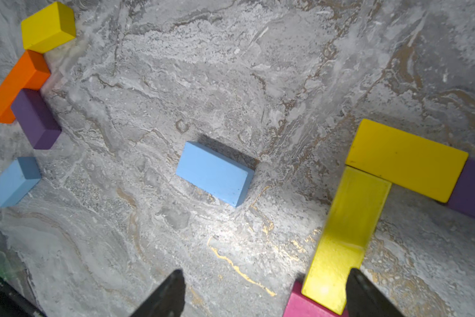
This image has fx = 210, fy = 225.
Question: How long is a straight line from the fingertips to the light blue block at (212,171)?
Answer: 9.6 cm.

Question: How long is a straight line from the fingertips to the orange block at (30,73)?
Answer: 32.4 cm.

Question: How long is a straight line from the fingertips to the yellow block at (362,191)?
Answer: 8.3 cm.

